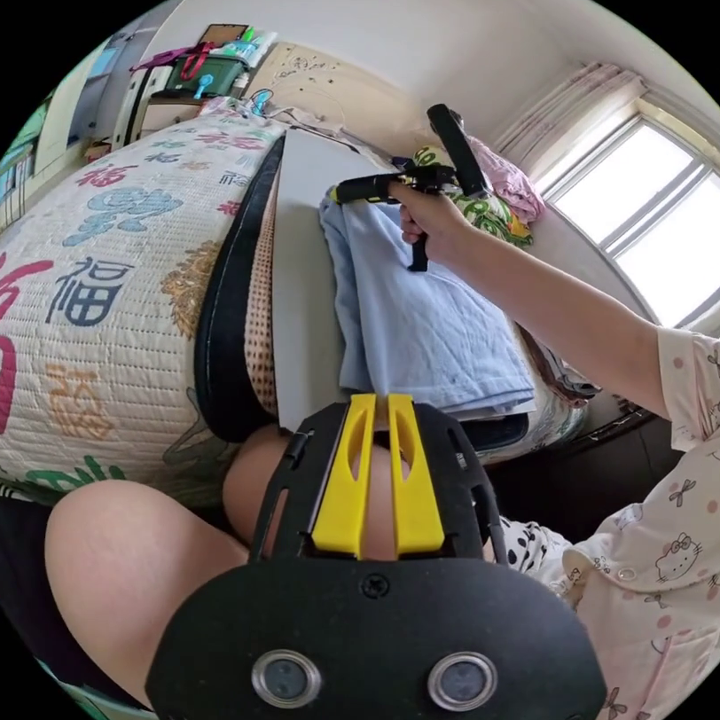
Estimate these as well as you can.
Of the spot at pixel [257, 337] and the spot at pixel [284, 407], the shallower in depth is the spot at pixel [284, 407].
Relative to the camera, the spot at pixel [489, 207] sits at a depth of 1552 millimeters.
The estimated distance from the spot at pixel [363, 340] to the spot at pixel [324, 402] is 95 millimeters.
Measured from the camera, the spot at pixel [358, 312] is 335 millimeters away.
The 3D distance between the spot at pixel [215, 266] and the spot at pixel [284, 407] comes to 218 millimeters.
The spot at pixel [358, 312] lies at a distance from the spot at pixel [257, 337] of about 137 millimeters.
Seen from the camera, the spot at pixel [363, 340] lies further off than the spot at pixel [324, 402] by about 58 millimeters.
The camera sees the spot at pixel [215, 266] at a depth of 289 millimeters.
